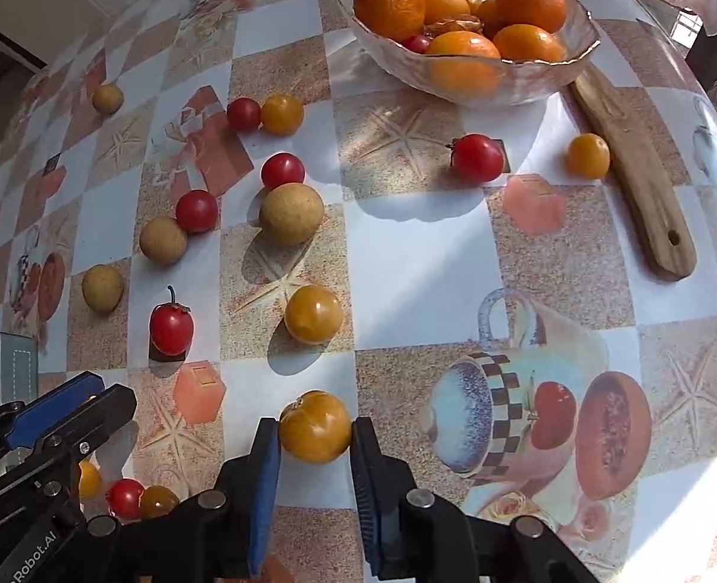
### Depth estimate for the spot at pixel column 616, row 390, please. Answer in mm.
Depth: 121 mm.

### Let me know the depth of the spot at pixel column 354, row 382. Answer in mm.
Its depth is about 143 mm.

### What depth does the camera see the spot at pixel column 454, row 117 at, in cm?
Around 16.2 cm.

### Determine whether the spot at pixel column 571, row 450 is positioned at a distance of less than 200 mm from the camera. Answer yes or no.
Yes.

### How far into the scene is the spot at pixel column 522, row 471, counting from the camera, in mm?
About 122 mm.

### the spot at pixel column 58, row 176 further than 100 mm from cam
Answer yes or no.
Yes.

